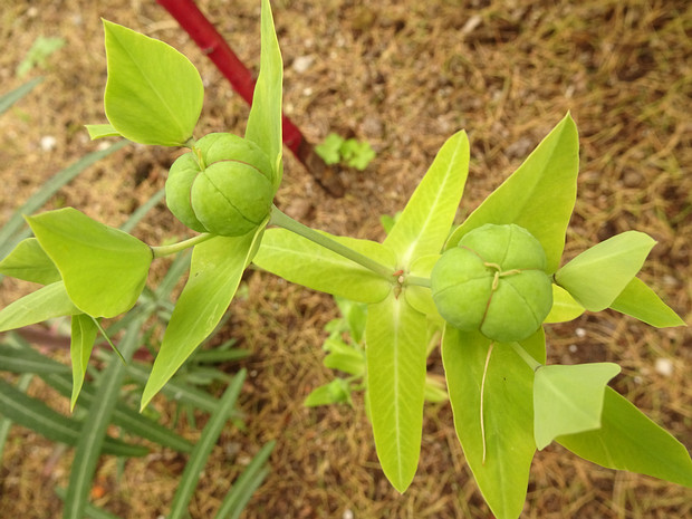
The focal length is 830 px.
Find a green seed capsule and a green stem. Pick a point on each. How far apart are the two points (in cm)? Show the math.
Green seed capsule: at (493, 284), depth ≈ 8.8 cm
Green stem: at (327, 242), depth ≈ 10.3 cm
Gap in the image plane ≈ 1.9 cm
Depth gap = 10.3 − 8.8 = 1.5 cm
Distance = √(gap in the image plane² + depth gap²) = √(1.9² + 1.5²) = 2.4 cm
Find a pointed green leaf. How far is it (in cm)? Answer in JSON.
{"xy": [396, 385], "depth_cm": 11.4}
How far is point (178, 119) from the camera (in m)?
0.10
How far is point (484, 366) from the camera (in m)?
0.10
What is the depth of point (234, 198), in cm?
8.8
